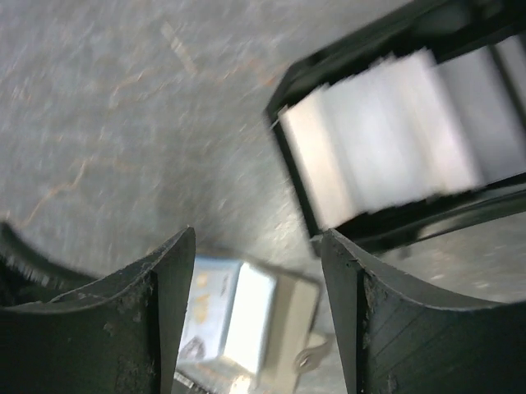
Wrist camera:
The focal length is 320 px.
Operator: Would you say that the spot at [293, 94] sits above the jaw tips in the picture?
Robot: yes
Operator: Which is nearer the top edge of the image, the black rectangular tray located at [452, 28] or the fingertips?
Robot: the black rectangular tray located at [452, 28]
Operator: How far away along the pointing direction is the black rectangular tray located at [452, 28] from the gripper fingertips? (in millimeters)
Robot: 115
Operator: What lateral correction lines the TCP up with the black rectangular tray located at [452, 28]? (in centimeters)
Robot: right 11.7
